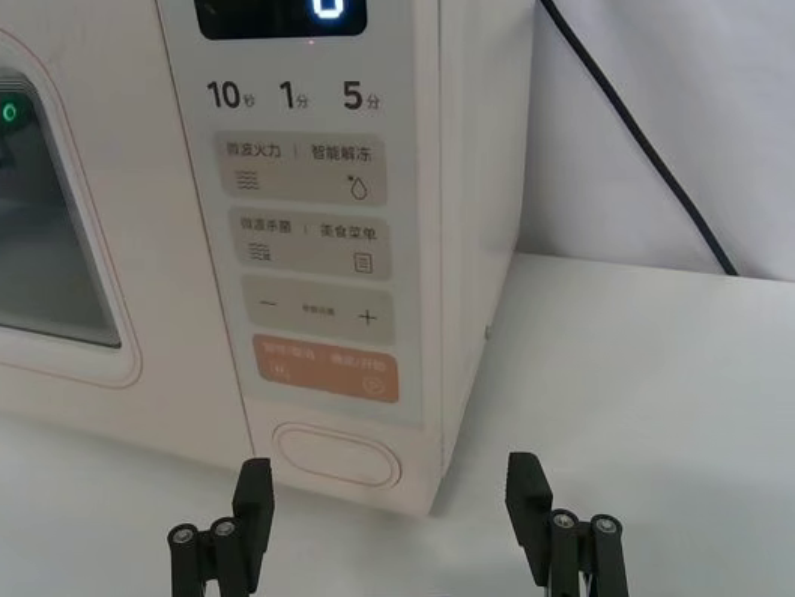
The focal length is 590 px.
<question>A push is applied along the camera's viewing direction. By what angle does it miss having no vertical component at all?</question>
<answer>31 deg</answer>
